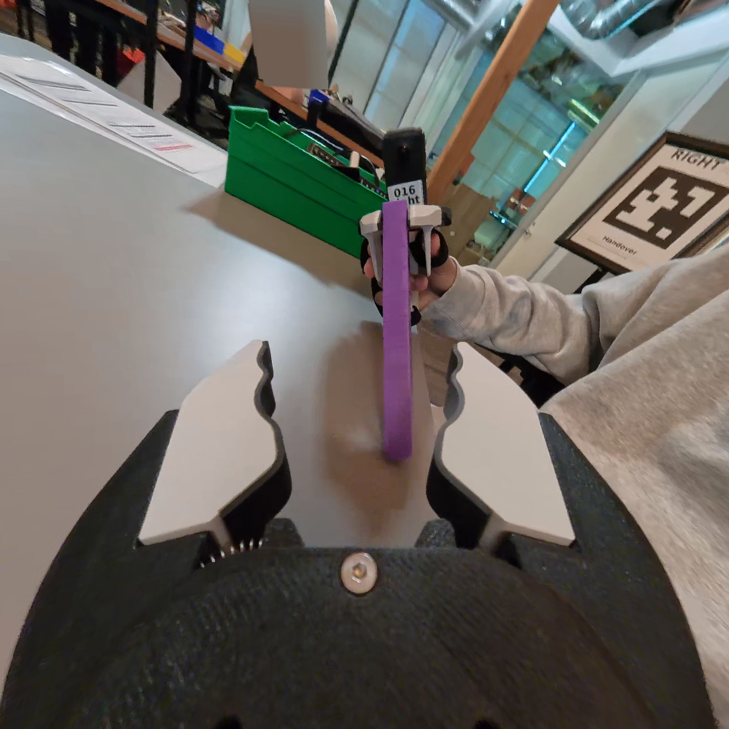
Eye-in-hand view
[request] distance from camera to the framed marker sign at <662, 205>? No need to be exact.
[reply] About 68 cm from the camera.
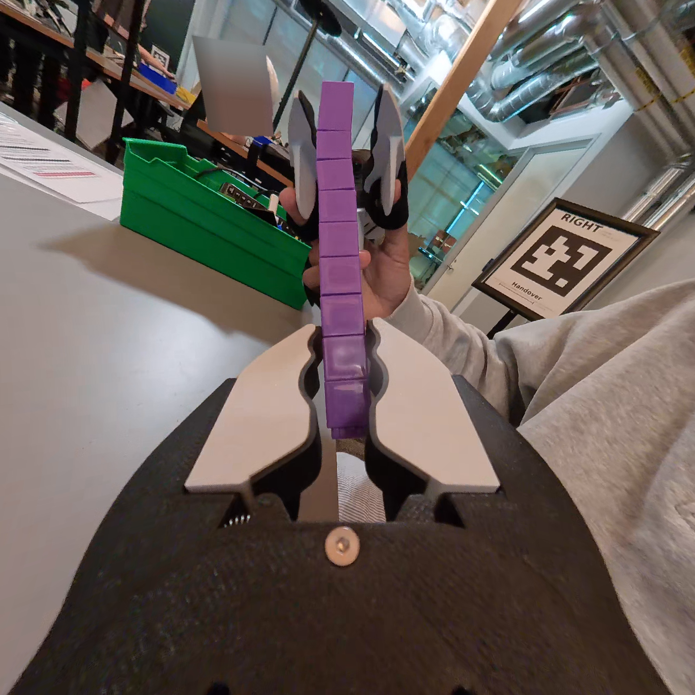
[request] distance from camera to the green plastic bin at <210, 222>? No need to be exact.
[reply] About 39 cm from the camera.
